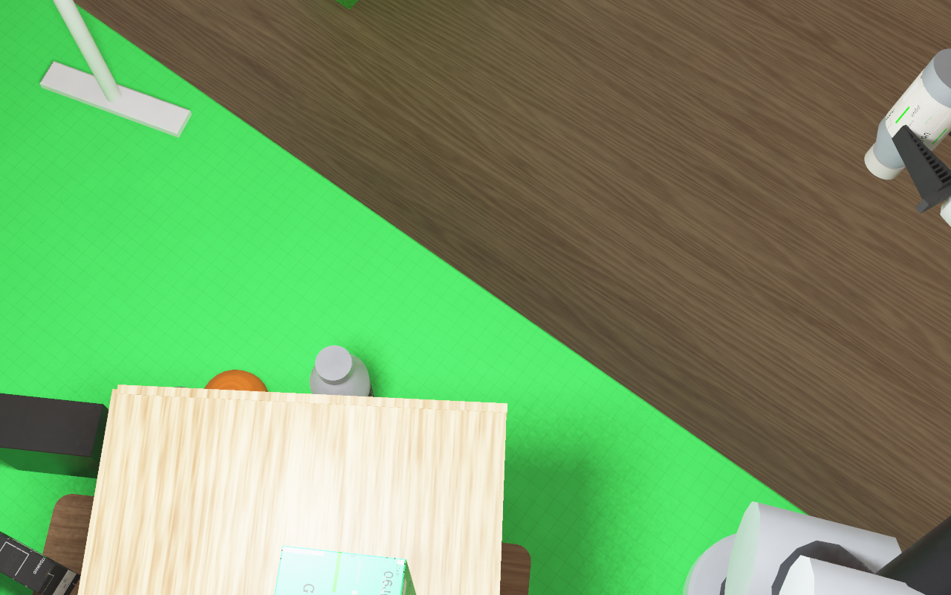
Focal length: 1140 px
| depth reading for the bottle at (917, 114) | 825 millimeters |
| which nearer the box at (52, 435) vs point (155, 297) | the box at (52, 435) |
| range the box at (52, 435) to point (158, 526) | 257 millimeters |
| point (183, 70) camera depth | 2073 millimeters |
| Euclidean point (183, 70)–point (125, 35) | 137 millimeters |
